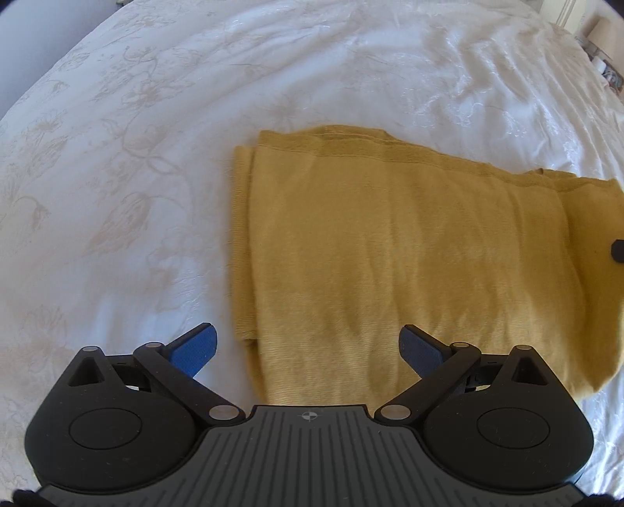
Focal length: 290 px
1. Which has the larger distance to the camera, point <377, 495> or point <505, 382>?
point <505, 382>
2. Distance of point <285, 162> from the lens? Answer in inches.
approximately 8.0 inches
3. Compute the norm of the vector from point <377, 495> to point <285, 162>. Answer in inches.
approximately 8.0 inches
